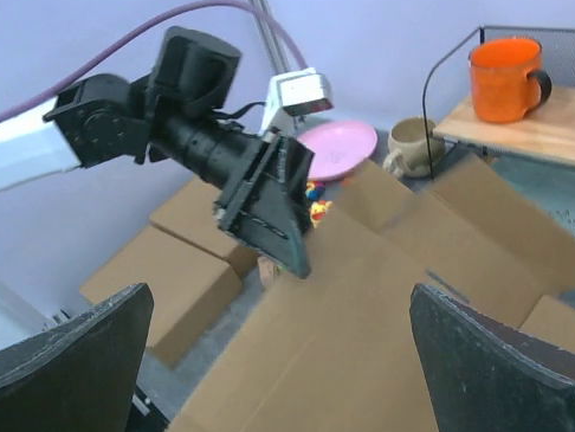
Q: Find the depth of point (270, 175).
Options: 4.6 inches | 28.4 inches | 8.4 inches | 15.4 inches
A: 15.4 inches
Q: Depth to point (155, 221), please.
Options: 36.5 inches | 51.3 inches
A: 36.5 inches
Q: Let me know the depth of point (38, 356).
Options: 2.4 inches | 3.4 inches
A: 3.4 inches
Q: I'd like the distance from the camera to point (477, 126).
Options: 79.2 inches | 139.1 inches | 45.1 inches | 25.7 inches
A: 25.7 inches
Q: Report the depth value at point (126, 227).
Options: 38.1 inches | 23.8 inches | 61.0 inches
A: 38.1 inches
